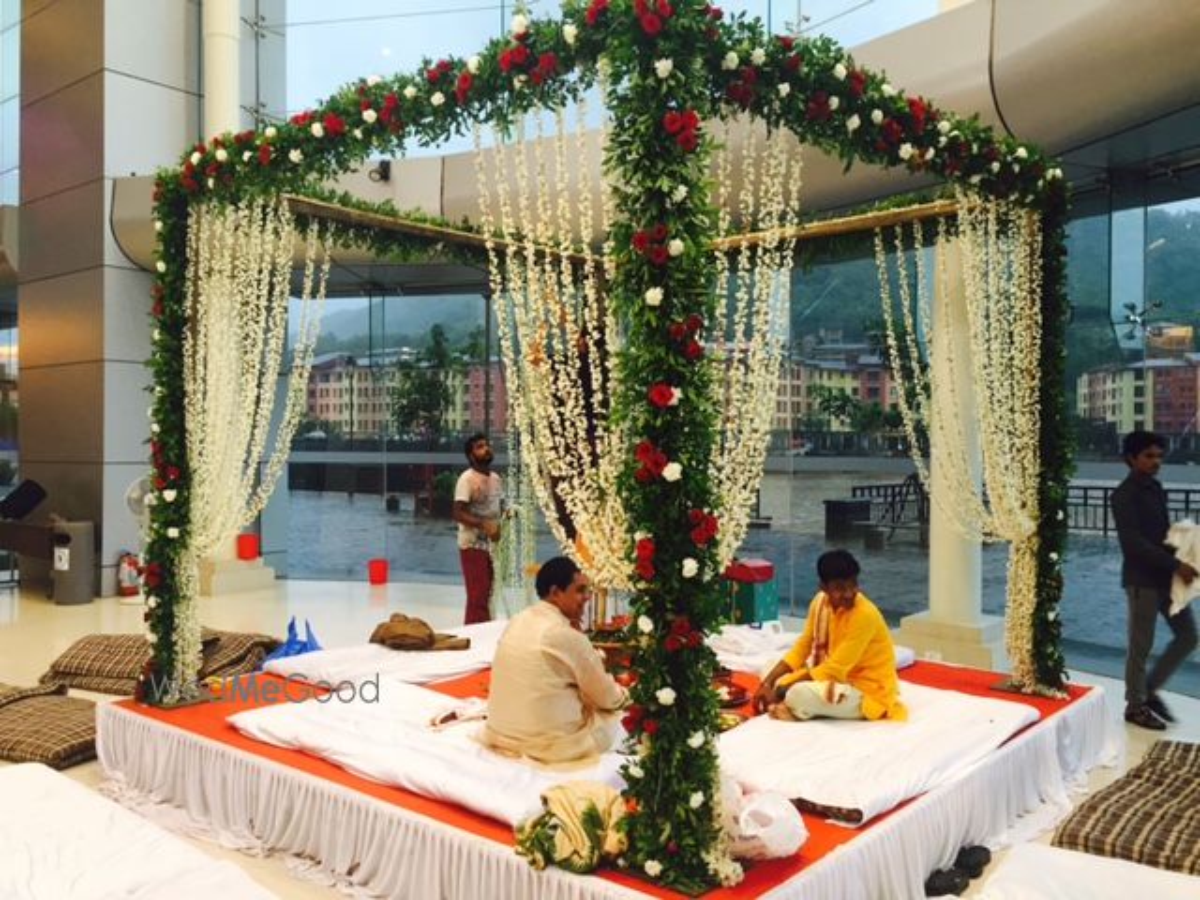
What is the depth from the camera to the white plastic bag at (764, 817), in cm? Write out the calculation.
Opposite edges: (722, 816), (802, 816)
Actual size parallel to the image plane ~ 25.1 cm
Apparent size = 802 - 722 = 80 px
Focal length ~ 1020 px
Distance = focal length * actual size / apparent size = 1020 * 25.1 / 80 = 320.0 cm
